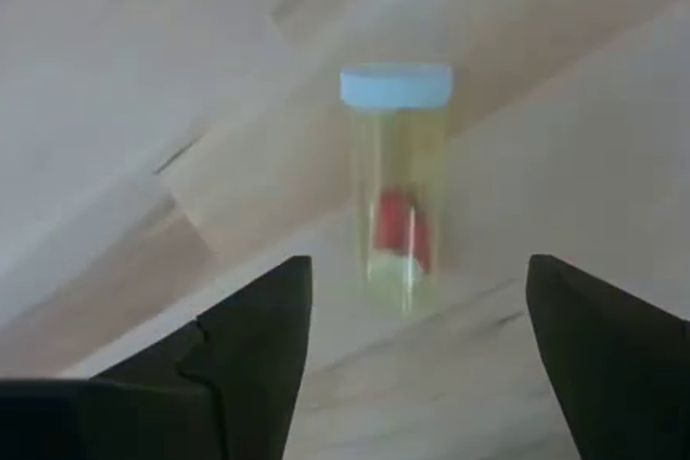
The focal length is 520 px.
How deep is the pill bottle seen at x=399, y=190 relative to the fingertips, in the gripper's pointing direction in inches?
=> 1.6 inches.
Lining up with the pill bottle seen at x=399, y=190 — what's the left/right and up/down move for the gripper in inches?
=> 0.1 inches to the left, 0.1 inches up.
